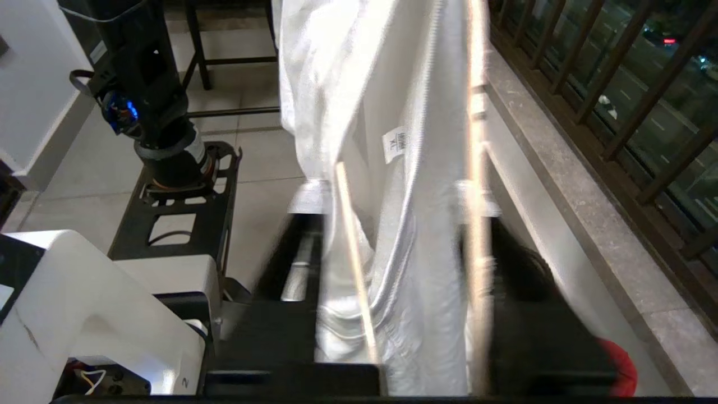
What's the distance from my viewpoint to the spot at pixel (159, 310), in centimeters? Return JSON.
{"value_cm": 36.2}
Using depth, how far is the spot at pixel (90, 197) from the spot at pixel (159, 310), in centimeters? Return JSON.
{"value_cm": 116.5}
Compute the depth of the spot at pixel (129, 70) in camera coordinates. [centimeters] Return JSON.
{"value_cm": 40.4}
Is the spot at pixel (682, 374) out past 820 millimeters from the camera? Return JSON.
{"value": false}
